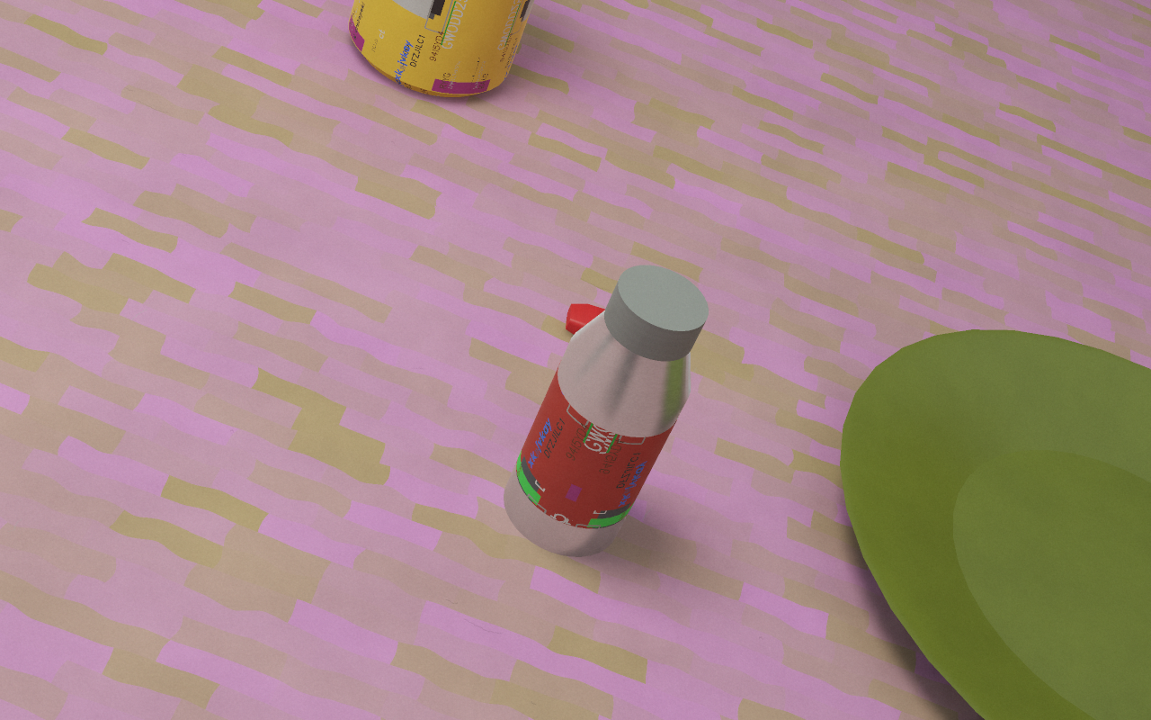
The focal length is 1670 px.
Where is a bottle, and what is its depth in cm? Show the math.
Location: (607, 414)
Edge pixels: (551, 381), (666, 439)
Span in the image = sqrt((666 - 551)^2 + (439 - 381)^2) = 129 px
Physical span: about 4.1 cm
Distance from the camera = focal length * physical span / span in the image = 1670 * 4.1 / 129 = 53.1 cm
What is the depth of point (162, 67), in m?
0.689
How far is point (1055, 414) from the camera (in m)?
0.702
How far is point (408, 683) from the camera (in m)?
0.505
